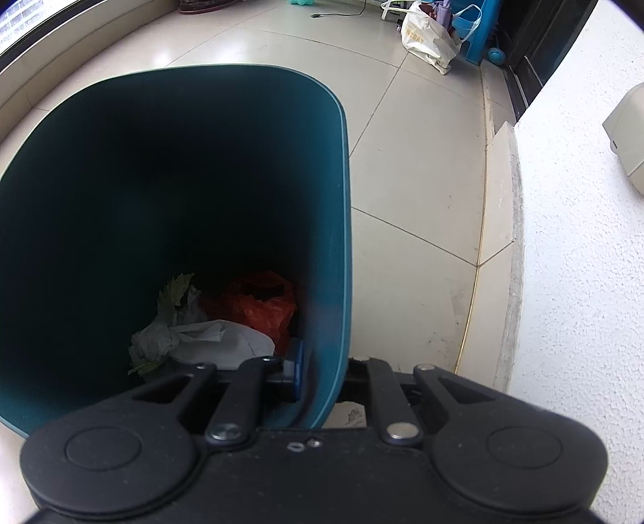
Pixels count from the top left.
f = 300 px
point-to-point distance the point at (420, 176)–the teal bin at pixel (201, 169) (cm): 42.9
closest between the red bag at pixel (258, 302) and the teal bin at pixel (201, 169): teal bin
less depth (the point at (548, 129) vs the point at (117, 355)): point at (117, 355)
Distance (the red bag at pixel (258, 302), the point at (119, 290)) (cm): 13.7
distance camera to the point at (400, 110) (cm): 59.3
closer to camera (the point at (420, 176) vs the point at (119, 290)): point at (119, 290)
distance the point at (548, 129) to the point at (551, 157) (cm): 7.0
nearer item, the point at (551, 157) vs the point at (145, 55): point at (551, 157)
